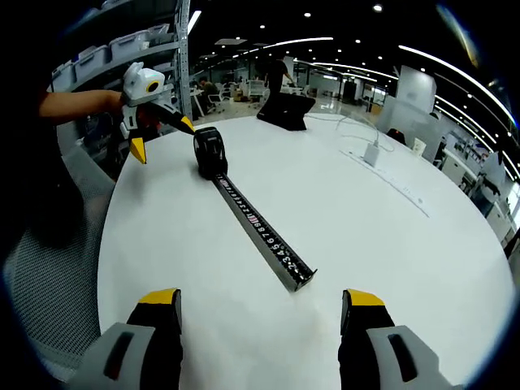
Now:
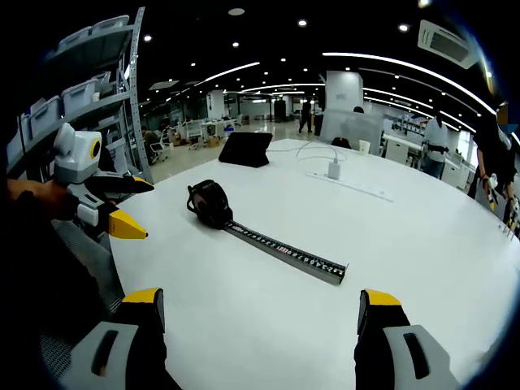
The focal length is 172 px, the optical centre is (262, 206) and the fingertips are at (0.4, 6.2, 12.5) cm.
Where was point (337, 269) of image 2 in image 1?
[300, 270]
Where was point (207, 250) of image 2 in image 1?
[186, 196]
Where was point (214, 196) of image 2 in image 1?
[208, 143]
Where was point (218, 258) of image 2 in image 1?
[193, 207]
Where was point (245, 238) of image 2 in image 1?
[225, 194]
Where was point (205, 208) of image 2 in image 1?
[200, 154]
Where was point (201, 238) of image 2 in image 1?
[189, 183]
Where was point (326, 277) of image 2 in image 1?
[282, 273]
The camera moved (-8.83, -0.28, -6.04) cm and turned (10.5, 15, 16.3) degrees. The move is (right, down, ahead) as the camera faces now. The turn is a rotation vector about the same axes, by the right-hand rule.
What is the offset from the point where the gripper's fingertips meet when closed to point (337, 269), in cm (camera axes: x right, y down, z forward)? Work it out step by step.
Match in image 1: (300, 270)
Lens distortion: too large to triangulate
Estimated depth ≈ 21.6 cm
Right of the camera ≈ 10.6 cm
Down from the camera ≈ 8.8 cm
Offset = (right, down, depth) − fingertips = (10.6, 8.8, 21.6) − (0.4, 6.2, 12.5) = (10.2, 2.6, 9.1) cm
Between the fingers? no
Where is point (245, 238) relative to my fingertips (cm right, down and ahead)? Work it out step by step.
Match in image 1: (225, 194)
Lens distortion: small
Without the rotation = (225, 194) rotated by (-10.5, -15, -16.3) degrees = (176, 245)
Disparity in x = 176 − 245 = -69 px
Pixels from centre = 176 − 262 = -86 px
Depth = (focal length × move right − pixels from centre × move ahead) ÷ disparity = (172 × (-8.83) − (-86) × (-6.04)) ÷ (-69) = (-1518.76 − 519.44) ÷ (-69) = -2038.2 ÷ (-69) = 29.5 cm
Right of the camera = (x − centre x) × depth ÷ focal length = (245 − 262) × 29.5 ÷ 172 = -2.9 cm
Down from the camera = (y − centre y) × depth ÷ focal length = (238 − 206) × 29.5 ÷ 172 = 5.5 cm
Offset = (right, down, depth) − fingertips = (-2.9, 5.5, 29.5) − (0.4, 6.2, 12.5) = (-3.3, -0.7, 17.0) cm
Between the fingers? no
